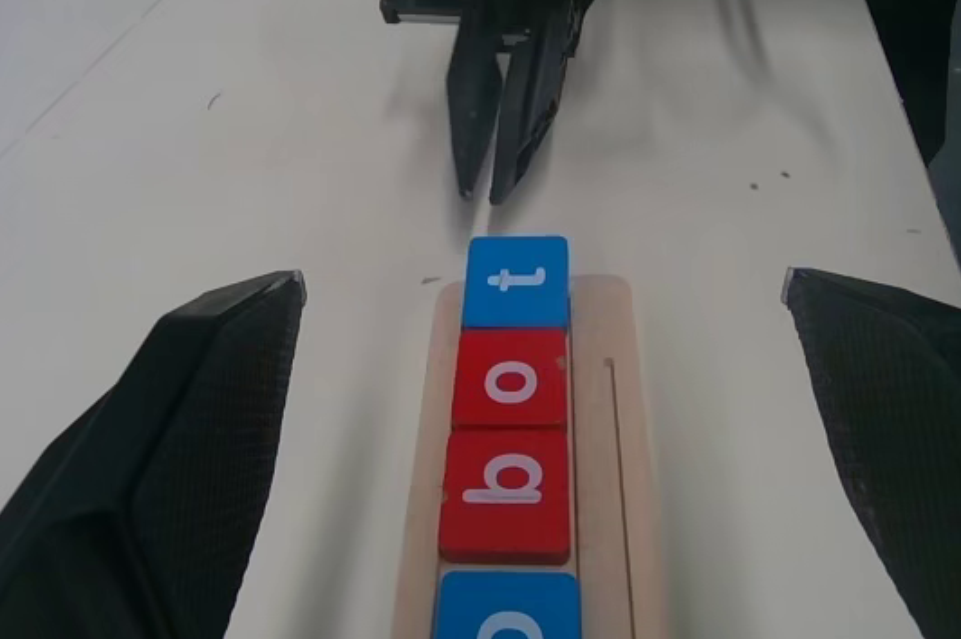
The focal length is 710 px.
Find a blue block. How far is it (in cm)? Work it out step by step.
Position in the image: (494, 614)
Edge pixels: (436, 614), (578, 614)
Apparent span = 578 − 436 = 142 px
Real span ≈ 2.7 cm
Distance from the camera = focal length × real span ÷ apparent span = 710 × 2.7 ÷ 142 = 13.5 cm
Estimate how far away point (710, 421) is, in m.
0.188
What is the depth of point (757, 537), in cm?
16.7
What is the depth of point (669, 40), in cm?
32.3
